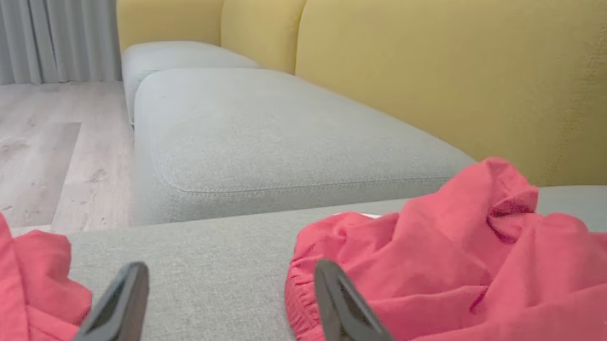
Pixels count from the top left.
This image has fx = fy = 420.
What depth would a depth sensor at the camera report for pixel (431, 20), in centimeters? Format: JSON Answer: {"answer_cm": 98.1}
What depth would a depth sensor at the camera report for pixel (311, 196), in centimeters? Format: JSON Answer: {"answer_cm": 60.5}
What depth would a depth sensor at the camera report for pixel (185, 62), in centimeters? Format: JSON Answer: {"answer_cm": 166.5}
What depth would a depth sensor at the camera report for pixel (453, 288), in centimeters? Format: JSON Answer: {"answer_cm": 23.6}
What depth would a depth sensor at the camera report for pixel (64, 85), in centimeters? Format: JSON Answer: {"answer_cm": 293.5}
